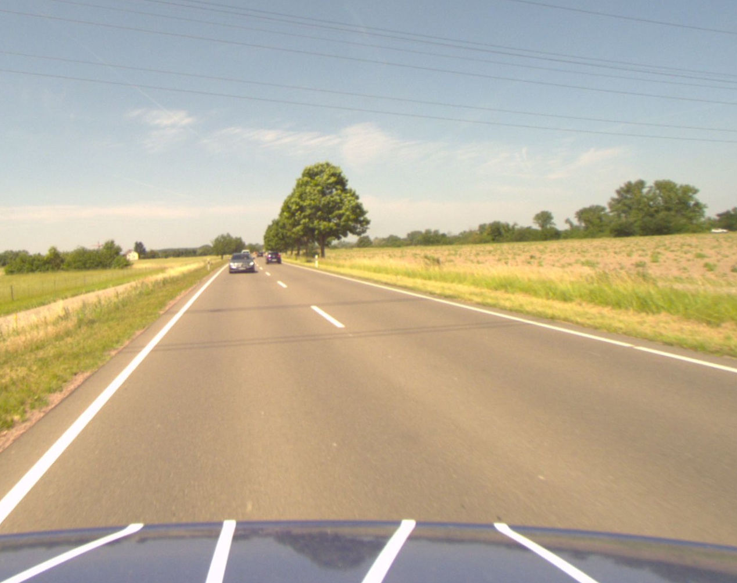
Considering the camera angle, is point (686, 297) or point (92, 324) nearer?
point (92, 324)

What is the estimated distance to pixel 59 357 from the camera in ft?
26.7

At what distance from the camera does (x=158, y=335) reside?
10.1 metres

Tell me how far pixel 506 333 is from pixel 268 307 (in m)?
6.67

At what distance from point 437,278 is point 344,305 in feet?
27.0

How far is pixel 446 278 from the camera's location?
22102 mm

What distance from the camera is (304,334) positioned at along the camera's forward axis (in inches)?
413

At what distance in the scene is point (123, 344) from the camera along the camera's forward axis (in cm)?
916

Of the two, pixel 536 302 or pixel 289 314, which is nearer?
pixel 289 314

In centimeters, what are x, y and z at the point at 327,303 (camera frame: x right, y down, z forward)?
(-141, 34, 1636)

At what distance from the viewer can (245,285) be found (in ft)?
79.3

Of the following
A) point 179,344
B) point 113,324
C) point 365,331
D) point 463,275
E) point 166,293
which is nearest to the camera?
point 179,344

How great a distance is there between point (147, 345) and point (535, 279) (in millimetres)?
12576

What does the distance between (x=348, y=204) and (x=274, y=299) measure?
41.5 metres

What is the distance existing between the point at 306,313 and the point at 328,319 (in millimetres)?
1452

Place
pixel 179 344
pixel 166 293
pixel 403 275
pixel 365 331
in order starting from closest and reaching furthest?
pixel 179 344 < pixel 365 331 < pixel 166 293 < pixel 403 275

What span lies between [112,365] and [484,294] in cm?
1242

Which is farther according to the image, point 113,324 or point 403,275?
point 403,275

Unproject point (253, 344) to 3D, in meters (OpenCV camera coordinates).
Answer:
(-2.12, 0.95, 9.37)

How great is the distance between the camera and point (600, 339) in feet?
34.1

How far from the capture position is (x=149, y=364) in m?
7.50

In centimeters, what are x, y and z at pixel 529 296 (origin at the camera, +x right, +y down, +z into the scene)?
(411, 7, 1631)

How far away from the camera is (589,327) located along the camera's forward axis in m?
11.3
